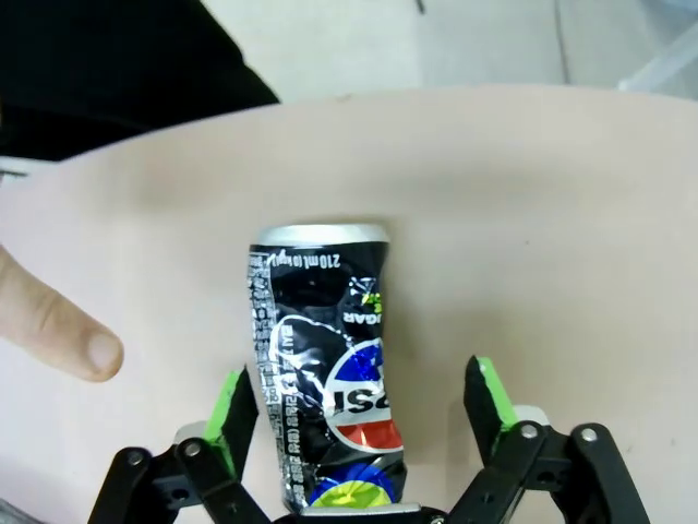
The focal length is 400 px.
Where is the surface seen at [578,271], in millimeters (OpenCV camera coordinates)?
(101, 0, 156)

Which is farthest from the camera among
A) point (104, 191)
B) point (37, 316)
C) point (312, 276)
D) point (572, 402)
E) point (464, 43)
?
point (464, 43)

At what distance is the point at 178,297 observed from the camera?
0.183 meters

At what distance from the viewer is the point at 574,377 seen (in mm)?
158

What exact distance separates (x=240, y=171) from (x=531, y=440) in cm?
15.7

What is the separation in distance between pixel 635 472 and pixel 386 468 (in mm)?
145

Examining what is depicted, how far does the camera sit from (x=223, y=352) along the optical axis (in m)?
0.181

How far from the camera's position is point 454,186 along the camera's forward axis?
162mm

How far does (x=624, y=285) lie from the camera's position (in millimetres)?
152

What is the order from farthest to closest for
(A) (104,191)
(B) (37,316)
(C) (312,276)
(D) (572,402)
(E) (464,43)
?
(E) (464,43)
(A) (104,191)
(D) (572,402)
(C) (312,276)
(B) (37,316)

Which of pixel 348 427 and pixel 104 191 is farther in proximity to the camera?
pixel 104 191

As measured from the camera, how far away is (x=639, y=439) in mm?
152

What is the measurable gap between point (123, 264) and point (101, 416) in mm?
94

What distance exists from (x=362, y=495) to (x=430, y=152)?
0.453 feet

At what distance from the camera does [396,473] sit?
0.133 metres

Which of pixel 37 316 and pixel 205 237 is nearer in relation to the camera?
pixel 37 316

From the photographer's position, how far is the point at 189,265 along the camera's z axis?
0.182 metres

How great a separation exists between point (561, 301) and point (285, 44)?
1212mm

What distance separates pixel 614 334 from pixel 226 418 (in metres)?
0.165

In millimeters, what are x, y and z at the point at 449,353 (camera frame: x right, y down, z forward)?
(44, 35, 166)

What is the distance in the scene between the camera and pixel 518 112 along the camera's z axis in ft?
0.514

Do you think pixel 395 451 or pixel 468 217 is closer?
pixel 395 451

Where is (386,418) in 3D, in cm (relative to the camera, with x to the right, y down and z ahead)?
(1.3, 5.0, 13.1)
